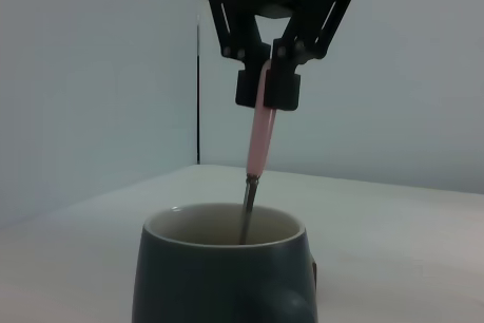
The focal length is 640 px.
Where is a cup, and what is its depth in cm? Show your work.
Location: (223, 310)
Endpoints: (135, 281), (314, 281)
Size in the image = 314 - 135 = 179 px
Actual size ≈ 8.2 cm
Depth = focal length * actual size / size in the image = 640 * 8.2 / 179 = 29.3 cm
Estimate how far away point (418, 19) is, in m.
0.80
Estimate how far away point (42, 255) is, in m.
0.55
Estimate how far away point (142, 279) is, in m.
0.29
